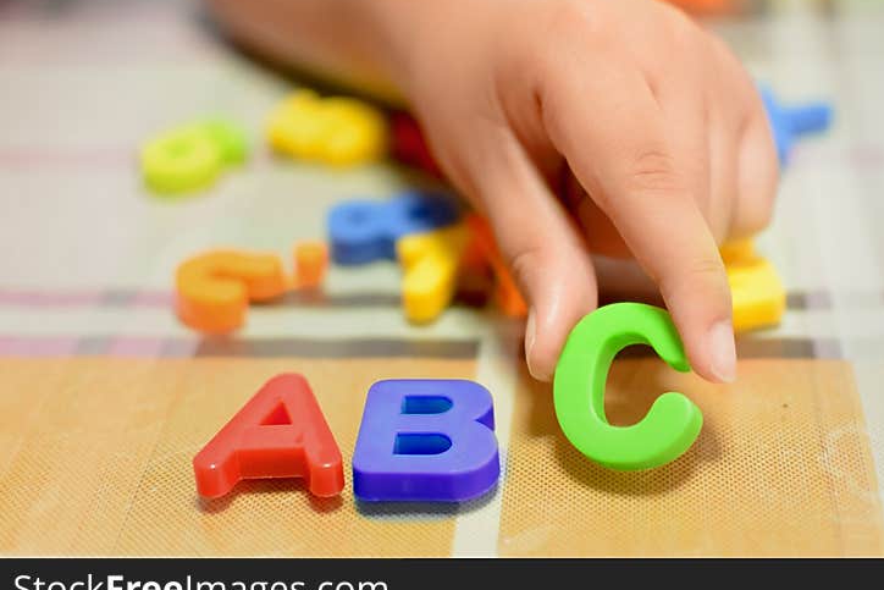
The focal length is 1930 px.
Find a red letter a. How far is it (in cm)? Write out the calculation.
Position in the image: (272, 442)
Opposite edges: (194, 464), (327, 428)
Size in pixels = √((327 − 194)² + (464 − 428)²) = 138 px
Real size ≈ 2.8 cm
Distance = focal length × real size ÷ size in pixels = 1930 × 2.8 ÷ 138 = 39.2 cm
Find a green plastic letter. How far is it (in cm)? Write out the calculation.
Position in the image: (594, 376)
Opposite edges: (602, 307), (641, 468)
Size in pixels = √((641 − 602)² + (468 − 307)²) = 166 px
Real size ≈ 3.4 cm
Distance = focal length × real size ÷ size in pixels = 1930 × 3.4 ÷ 166 = 39.5 cm
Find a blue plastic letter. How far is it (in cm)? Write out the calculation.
Position in the image: (425, 442)
Opposite edges: (354, 455), (492, 430)
Size in pixels = √((492 − 354)² + (455 − 430)²) = 140 px
Real size ≈ 2.9 cm
Distance = focal length × real size ÷ size in pixels = 1930 × 2.9 ÷ 140 = 40.0 cm
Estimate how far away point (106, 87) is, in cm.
55.5
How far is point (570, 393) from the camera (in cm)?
39.8
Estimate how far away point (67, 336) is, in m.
0.444
